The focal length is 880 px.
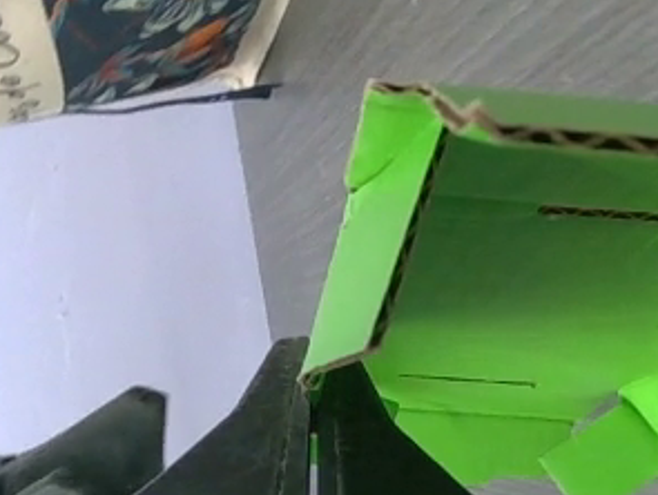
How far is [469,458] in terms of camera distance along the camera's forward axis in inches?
8.85

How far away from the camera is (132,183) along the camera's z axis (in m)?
0.784

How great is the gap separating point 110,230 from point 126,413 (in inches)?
20.07

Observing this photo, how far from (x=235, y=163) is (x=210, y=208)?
48mm

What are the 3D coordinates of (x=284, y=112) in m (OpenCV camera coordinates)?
(-0.030, -0.090, 0.587)

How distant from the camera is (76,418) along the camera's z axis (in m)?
0.749

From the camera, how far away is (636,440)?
21.6 centimetres

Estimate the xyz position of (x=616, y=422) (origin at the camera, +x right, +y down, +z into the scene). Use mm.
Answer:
(72, 44, 218)

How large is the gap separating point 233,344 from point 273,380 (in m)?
0.673

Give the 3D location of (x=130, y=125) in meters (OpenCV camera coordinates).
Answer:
(-0.179, -0.109, 0.790)

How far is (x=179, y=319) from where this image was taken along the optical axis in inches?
30.72

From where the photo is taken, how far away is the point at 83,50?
450 mm

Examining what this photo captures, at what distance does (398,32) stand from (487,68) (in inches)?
3.31

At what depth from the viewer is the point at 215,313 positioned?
789 millimetres

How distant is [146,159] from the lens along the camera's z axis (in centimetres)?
78.9

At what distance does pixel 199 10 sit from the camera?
1.559 ft
